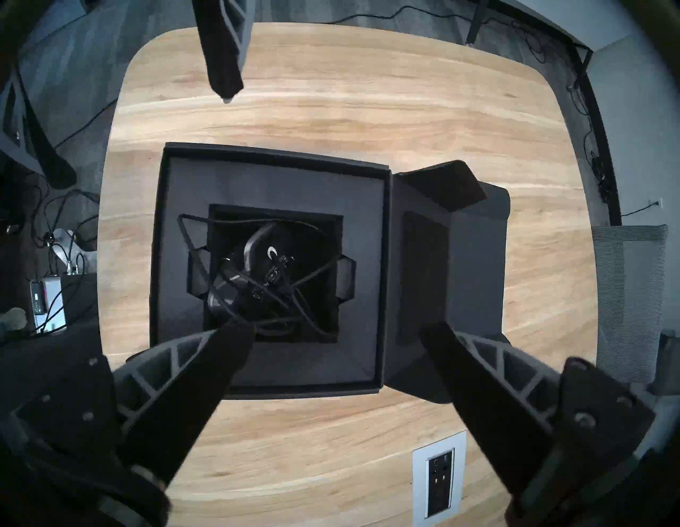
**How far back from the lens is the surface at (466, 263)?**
434 millimeters

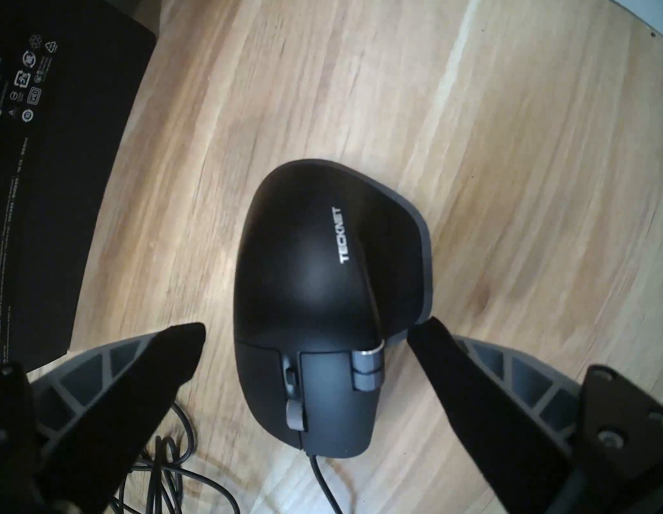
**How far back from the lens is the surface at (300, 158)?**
136 millimeters

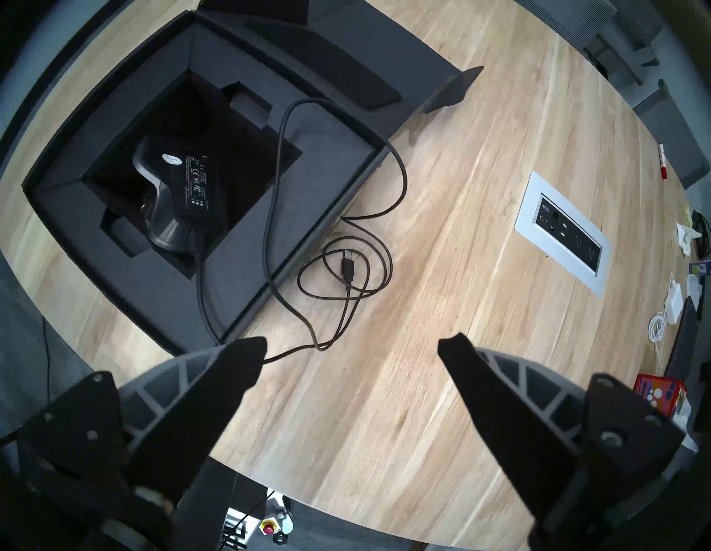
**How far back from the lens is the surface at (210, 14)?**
190 millimeters

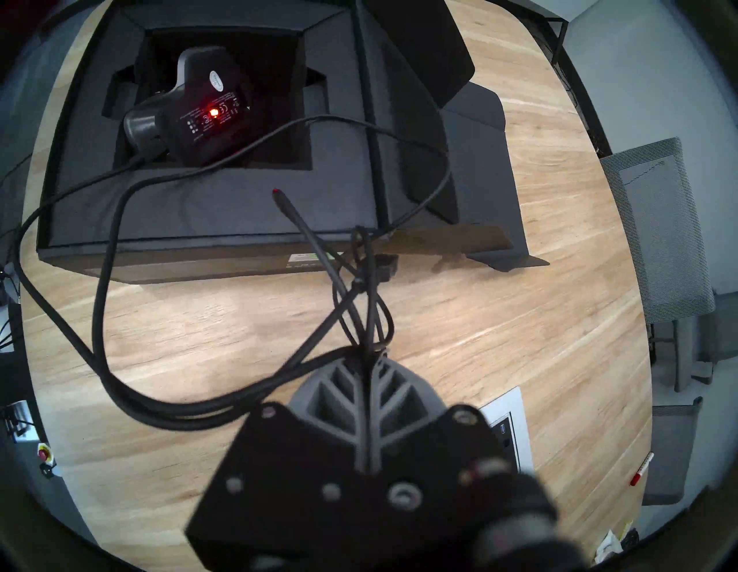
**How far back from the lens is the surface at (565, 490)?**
423 millimeters

